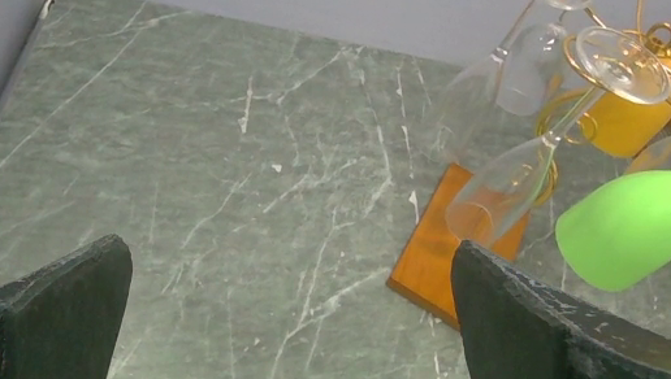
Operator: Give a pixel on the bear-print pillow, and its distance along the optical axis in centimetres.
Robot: I'd need a view that shows the bear-print pillow, and this one doesn't.
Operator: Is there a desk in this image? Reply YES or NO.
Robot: YES.
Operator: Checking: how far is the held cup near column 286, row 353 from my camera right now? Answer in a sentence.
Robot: No held cup in view, so I can't say.
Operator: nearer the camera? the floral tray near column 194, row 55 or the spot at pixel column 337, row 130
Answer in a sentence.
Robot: I'd need a view that shows the floral tray, and this one doesn't.
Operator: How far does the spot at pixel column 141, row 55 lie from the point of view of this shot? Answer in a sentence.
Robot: In camera coordinates, the spot at pixel column 141, row 55 has a depth of 73.2 centimeters.
